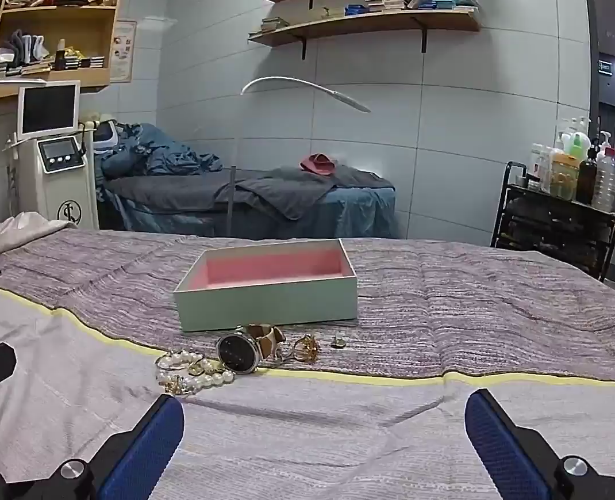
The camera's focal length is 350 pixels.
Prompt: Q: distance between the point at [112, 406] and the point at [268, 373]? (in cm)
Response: 14.1cm.

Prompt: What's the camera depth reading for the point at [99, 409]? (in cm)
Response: 23.2cm.

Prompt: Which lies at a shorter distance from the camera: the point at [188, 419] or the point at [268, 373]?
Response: The point at [188, 419].

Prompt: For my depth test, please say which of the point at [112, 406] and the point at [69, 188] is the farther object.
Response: The point at [69, 188].

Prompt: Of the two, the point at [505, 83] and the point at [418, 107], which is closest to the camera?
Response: The point at [505, 83].

